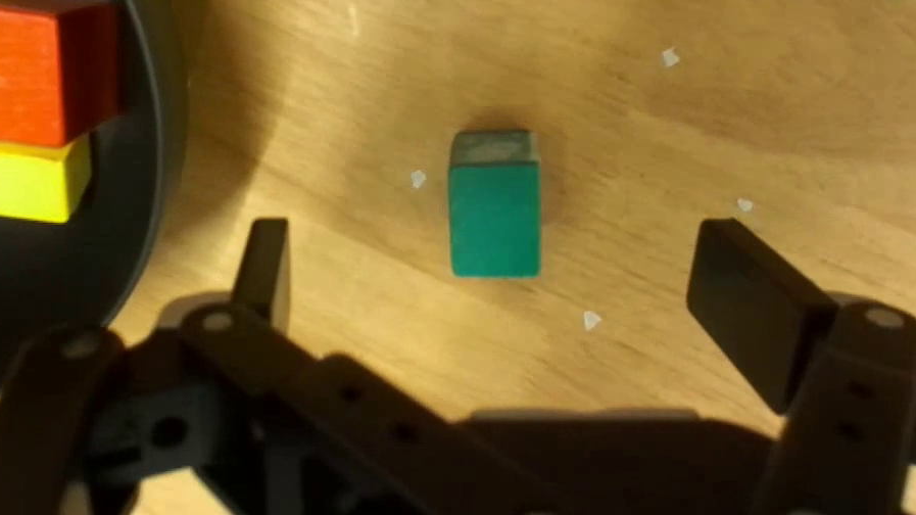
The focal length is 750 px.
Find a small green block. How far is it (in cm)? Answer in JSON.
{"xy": [494, 215], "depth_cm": 20.0}
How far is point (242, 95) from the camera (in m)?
0.236
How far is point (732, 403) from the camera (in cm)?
24.5
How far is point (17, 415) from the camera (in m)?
0.092
